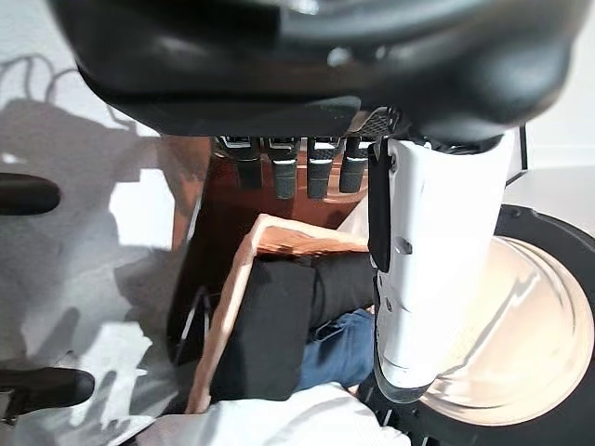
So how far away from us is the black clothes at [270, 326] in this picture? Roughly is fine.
31 centimeters
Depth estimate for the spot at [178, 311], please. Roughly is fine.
62 centimeters
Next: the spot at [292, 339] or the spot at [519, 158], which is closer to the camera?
the spot at [292, 339]
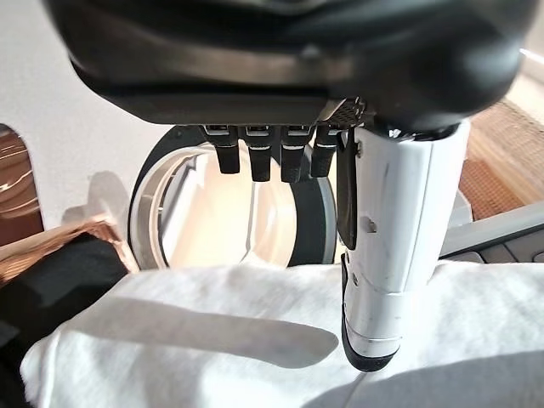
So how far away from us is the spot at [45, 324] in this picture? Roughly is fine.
24 centimeters
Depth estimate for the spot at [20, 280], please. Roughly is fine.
24 centimeters
